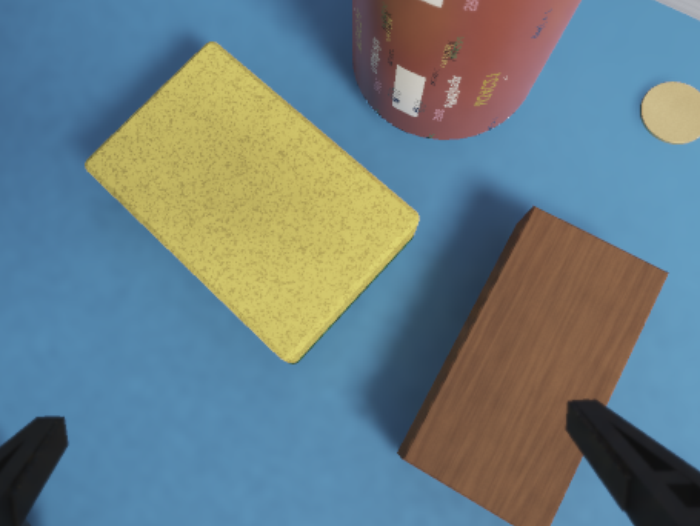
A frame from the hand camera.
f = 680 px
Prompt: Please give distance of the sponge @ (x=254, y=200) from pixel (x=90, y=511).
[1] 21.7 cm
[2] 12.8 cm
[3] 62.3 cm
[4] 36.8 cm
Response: [2]

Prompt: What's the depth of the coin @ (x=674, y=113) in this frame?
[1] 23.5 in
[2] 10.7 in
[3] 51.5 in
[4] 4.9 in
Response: [2]

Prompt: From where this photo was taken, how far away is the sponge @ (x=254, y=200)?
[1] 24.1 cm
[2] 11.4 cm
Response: [1]

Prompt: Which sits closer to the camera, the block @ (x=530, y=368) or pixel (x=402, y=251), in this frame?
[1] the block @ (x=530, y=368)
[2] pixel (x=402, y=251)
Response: [1]

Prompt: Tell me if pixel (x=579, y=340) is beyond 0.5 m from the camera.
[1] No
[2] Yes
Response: [1]

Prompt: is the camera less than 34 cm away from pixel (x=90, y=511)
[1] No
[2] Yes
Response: [2]

